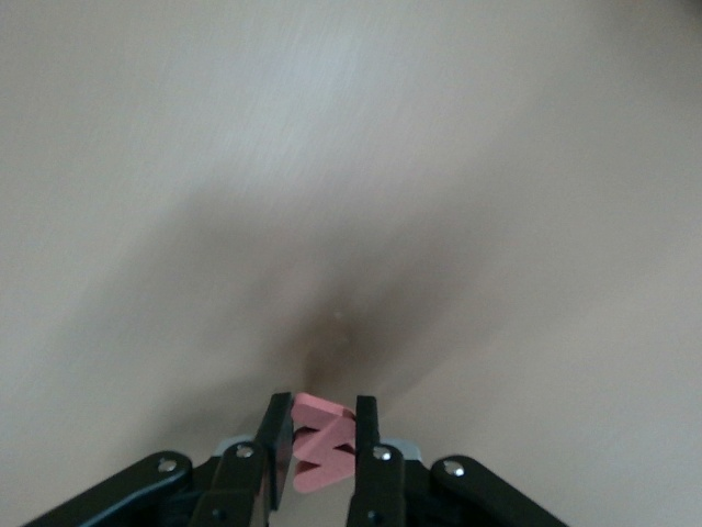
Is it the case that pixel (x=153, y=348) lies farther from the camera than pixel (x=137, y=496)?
Yep
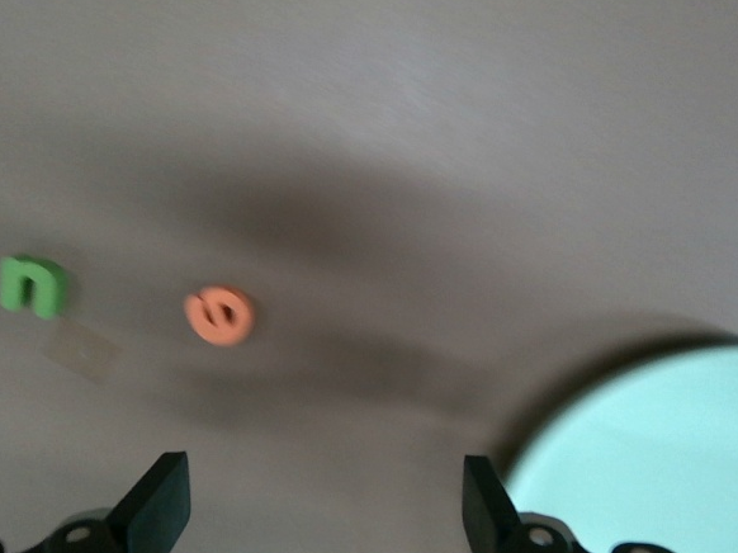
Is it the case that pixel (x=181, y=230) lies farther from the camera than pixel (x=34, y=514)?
Nope
